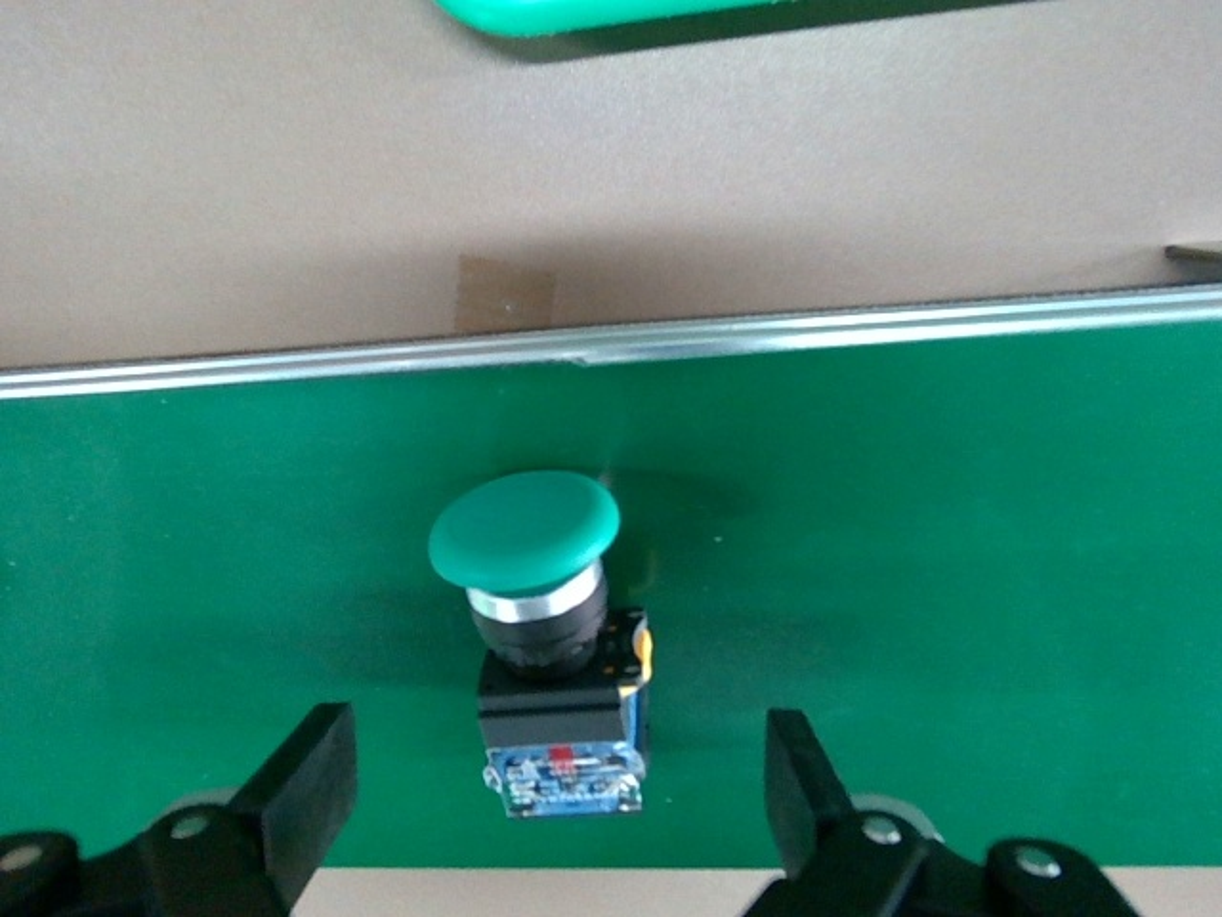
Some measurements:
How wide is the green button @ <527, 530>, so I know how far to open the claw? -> 1.5 inches
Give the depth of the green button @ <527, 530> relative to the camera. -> 5.8 inches
